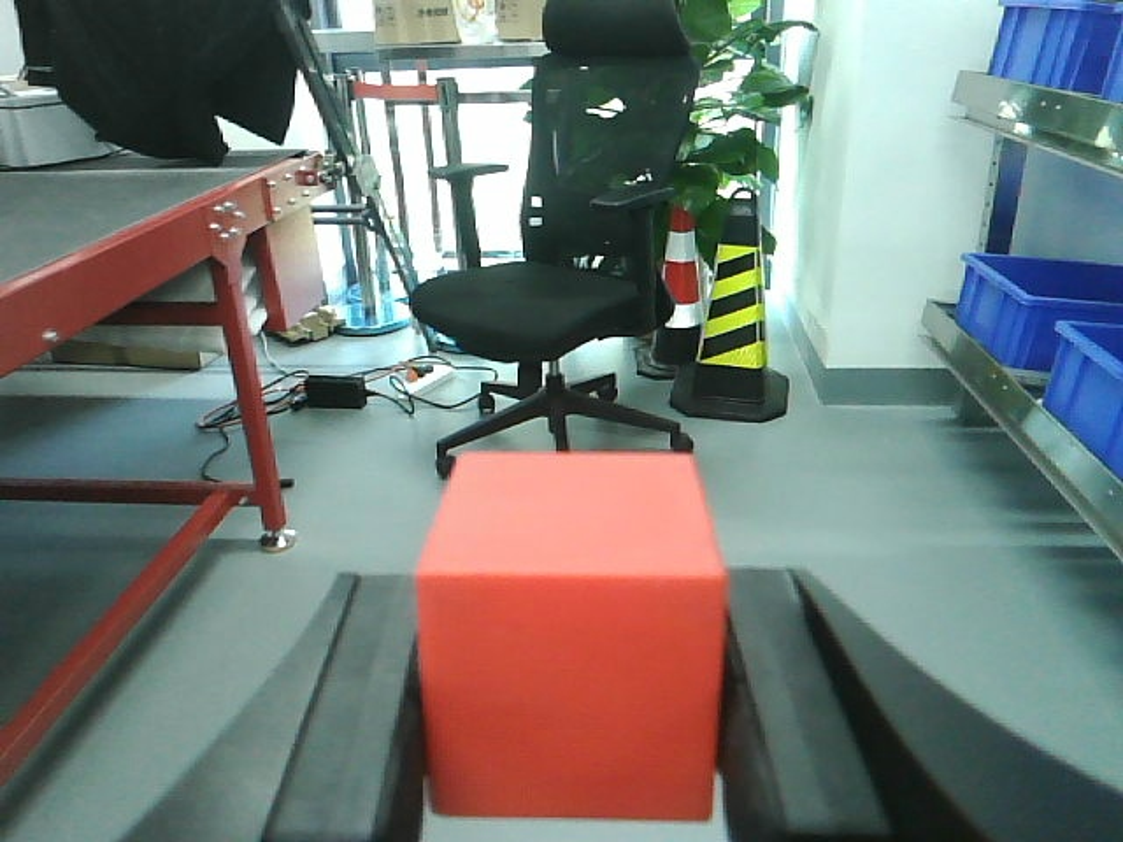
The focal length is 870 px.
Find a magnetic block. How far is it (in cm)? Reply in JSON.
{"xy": [574, 630], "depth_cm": 8.8}
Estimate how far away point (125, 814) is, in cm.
130.1
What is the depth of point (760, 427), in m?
2.33
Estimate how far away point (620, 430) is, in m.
2.37
